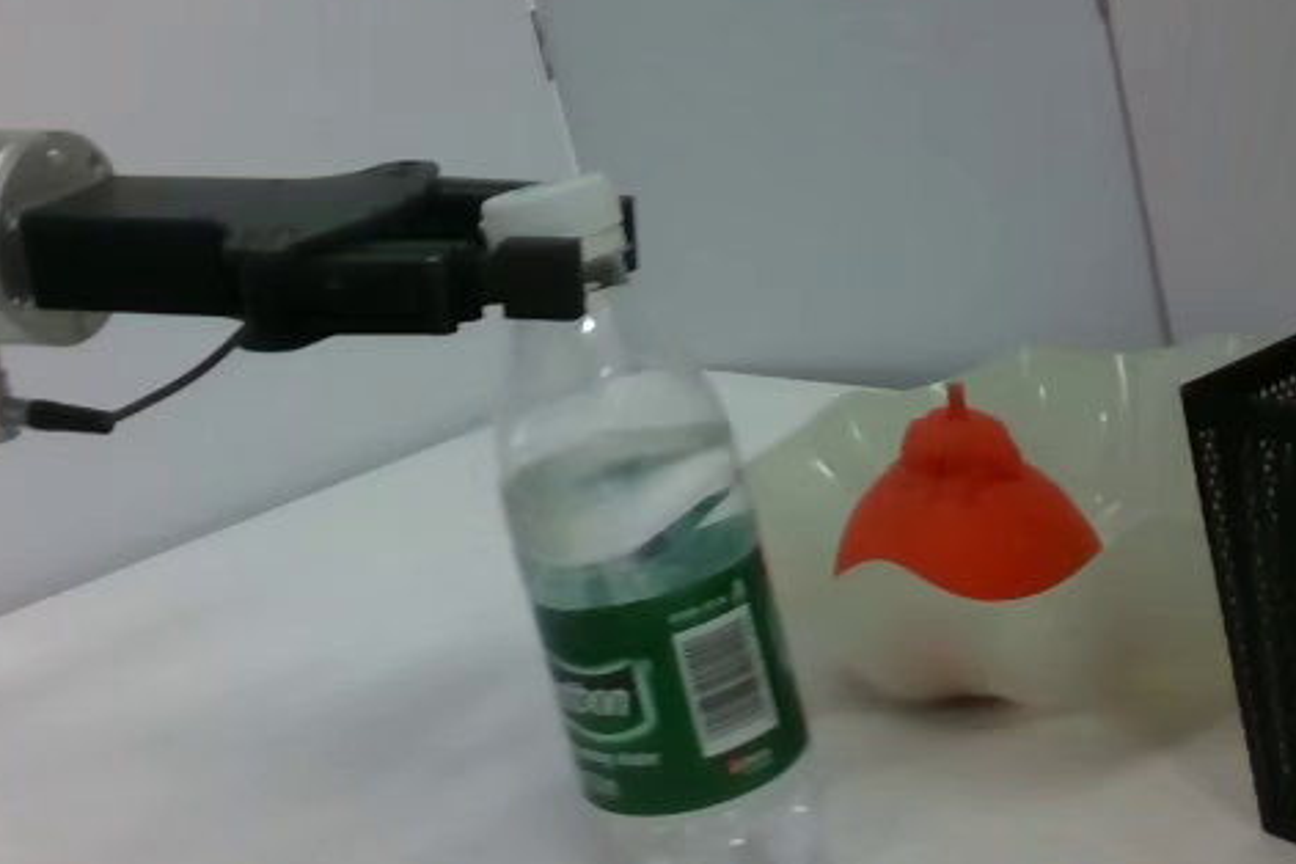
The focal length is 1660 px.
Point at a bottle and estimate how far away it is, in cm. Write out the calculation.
Position in the image: (631, 524)
Edge pixels: (522, 579), (755, 521)
Apparent size = √((755 - 522)² + (579 - 521)²) = 240 px
Real size ≈ 5.9 cm
Distance = focal length · real size / apparent size = 1660 · 5.9 / 240 = 40.8 cm
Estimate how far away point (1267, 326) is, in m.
0.67
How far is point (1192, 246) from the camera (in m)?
0.69
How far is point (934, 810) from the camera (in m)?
0.44
